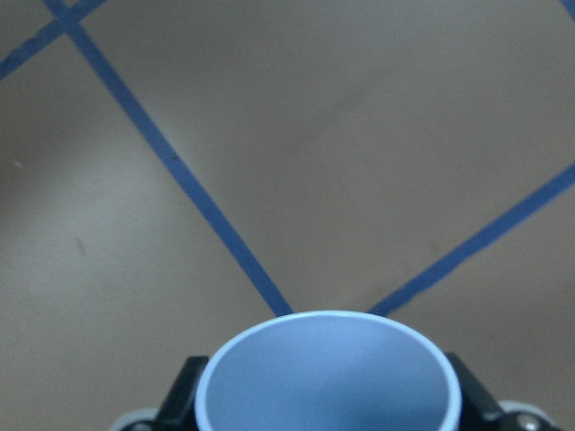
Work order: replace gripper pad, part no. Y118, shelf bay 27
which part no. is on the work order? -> Y118
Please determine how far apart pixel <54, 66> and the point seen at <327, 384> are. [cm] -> 23.3 cm
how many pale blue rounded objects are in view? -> One
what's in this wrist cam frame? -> A smooth pale blue rounded object at the bottom edge, with dark gripper parts on either side, over a grey-beige surface marked with blue lines.
